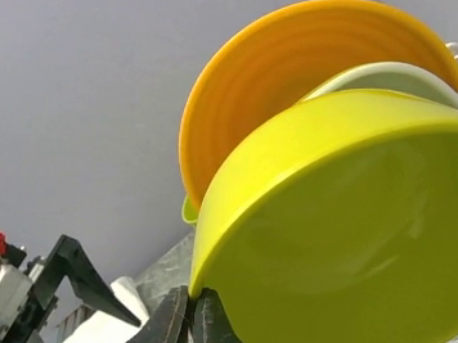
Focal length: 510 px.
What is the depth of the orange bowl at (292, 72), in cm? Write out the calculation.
Physical span ~ 10.7 cm
Opposite edges: (180, 135), (424, 24)
Apparent span = sqrt((424 - 180)**2 + (135 - 24)**2) = 268 px
Distance from the camera = focal length * physical span / apparent span = 510 * 10.7 / 268 = 20.4 cm
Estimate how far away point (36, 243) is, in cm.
87.8
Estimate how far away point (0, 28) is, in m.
0.68
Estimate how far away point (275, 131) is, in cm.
13.8
